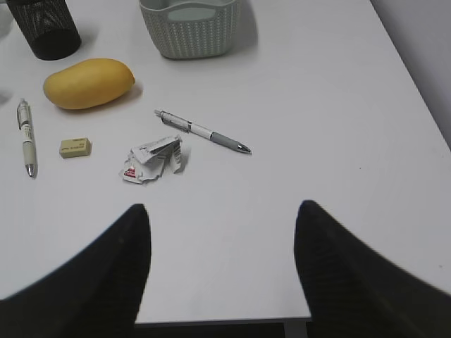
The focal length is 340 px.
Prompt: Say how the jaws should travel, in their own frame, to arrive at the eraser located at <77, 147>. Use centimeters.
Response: Left 17.4 cm / down 9.4 cm / forward 29.9 cm.

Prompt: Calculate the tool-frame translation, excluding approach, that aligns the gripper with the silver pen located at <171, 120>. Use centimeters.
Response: Left 6.2 cm / down 7.2 cm.

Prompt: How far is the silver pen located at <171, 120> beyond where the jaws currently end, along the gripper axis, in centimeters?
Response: 33.5 cm.

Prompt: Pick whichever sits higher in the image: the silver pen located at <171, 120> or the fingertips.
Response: The silver pen located at <171, 120>.

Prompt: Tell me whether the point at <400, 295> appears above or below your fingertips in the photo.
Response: Below.

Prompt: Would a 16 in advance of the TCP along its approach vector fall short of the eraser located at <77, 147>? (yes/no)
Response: No.

